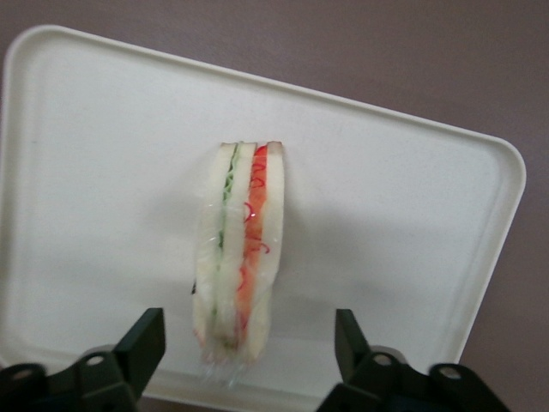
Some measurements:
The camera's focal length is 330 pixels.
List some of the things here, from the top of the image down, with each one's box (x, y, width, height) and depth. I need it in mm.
white tray: [0, 27, 526, 384], 263 mm
wrapped sandwich: [193, 142, 91, 223], 191 mm

